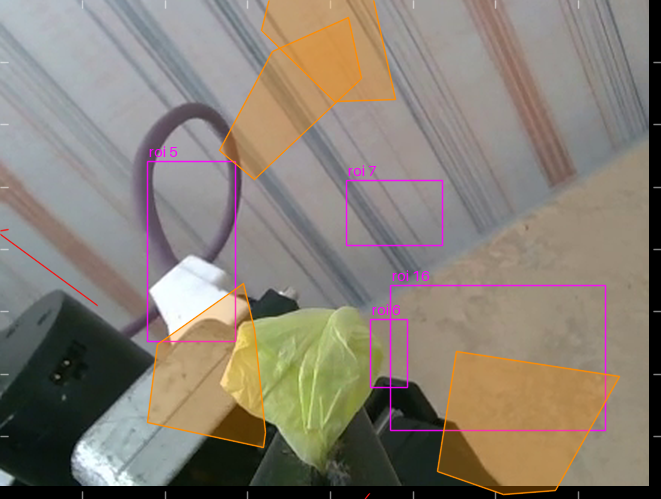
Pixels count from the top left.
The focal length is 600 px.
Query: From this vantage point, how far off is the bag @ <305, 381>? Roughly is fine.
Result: 3 inches
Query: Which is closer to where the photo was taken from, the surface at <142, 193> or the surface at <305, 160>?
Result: the surface at <142, 193>
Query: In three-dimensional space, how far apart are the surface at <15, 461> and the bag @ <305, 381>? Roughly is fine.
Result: 6 inches
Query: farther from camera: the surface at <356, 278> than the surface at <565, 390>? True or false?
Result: true
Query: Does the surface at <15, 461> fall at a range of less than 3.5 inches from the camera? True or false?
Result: false
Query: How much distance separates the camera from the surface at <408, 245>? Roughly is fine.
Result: 30 inches
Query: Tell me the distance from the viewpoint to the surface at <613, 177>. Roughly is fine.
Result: 25 inches
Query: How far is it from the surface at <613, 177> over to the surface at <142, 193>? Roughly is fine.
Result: 23 inches
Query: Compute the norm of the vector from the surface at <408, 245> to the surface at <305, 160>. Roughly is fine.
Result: 7 inches
